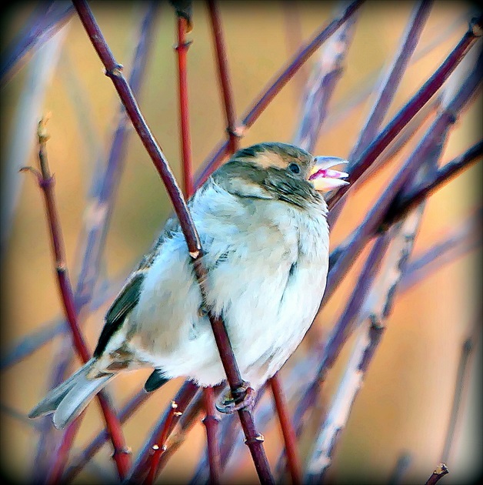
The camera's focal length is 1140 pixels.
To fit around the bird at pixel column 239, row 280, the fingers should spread 7.5 centimetres.
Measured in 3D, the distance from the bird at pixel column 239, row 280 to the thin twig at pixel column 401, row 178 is 7.7 centimetres.
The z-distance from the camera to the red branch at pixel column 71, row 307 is 39.3 centimetres.
